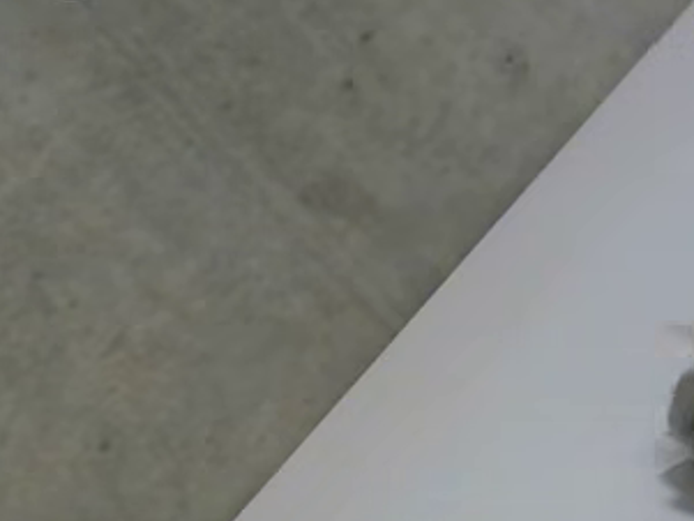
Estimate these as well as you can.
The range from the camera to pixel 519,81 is 732 millimetres.
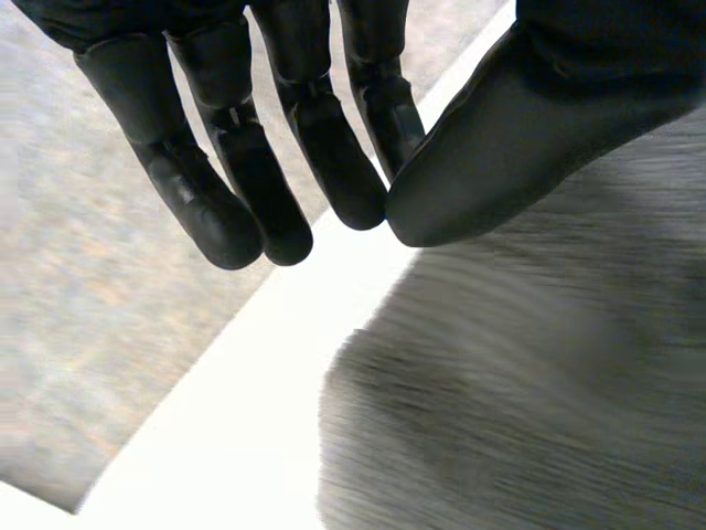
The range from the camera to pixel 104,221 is 544 millimetres.
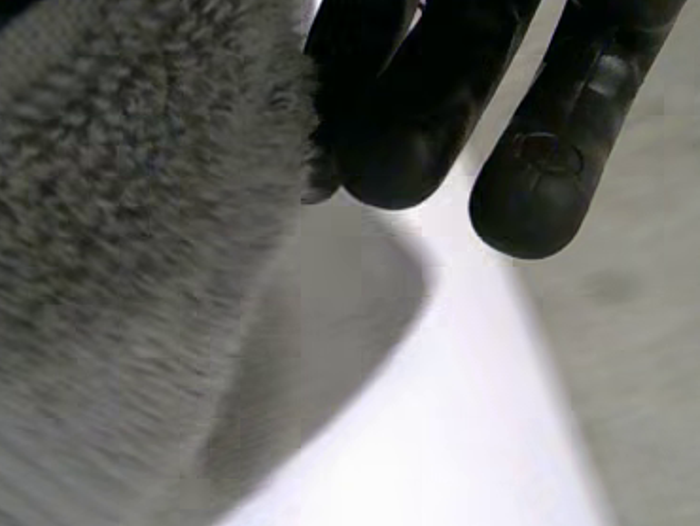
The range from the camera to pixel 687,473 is 566 millimetres.
